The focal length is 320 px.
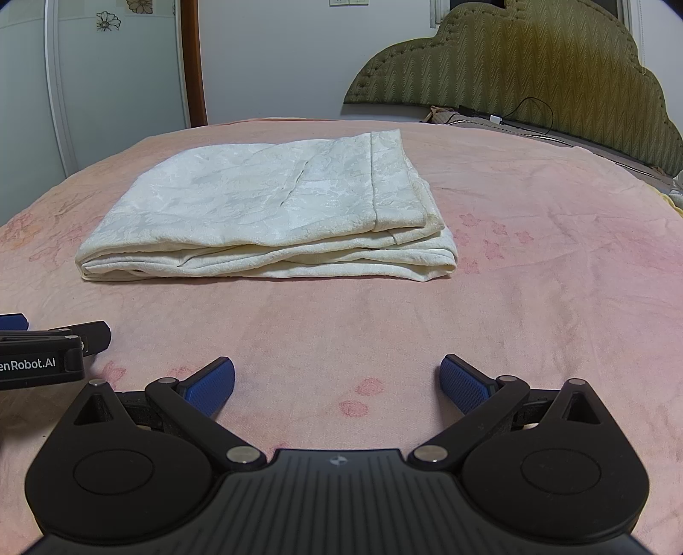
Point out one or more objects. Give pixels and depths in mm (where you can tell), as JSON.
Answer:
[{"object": "black cable", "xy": [529, 111]}, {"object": "olive scalloped headboard", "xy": [534, 60], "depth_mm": 1015}]

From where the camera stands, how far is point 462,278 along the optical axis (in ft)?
0.64

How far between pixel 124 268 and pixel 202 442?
0.590 feet

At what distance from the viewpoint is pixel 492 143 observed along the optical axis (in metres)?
0.58

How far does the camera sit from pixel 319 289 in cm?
18.7

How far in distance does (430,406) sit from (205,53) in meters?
1.83

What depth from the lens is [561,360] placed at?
0.461 ft

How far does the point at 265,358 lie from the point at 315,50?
157.6 cm

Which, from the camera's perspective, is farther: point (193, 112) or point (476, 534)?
point (193, 112)

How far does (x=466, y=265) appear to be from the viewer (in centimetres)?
20.7

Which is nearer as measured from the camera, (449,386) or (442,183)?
(449,386)

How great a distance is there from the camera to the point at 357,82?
49.77 inches

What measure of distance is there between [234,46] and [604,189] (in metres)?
1.65

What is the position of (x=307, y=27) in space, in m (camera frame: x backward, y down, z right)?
(-1.129, -1.236, -0.166)

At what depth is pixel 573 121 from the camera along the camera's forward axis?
1.14 meters

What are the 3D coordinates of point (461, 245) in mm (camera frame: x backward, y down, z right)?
(-227, -32, 89)

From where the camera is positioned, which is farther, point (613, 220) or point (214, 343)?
point (613, 220)

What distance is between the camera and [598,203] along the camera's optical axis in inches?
13.52
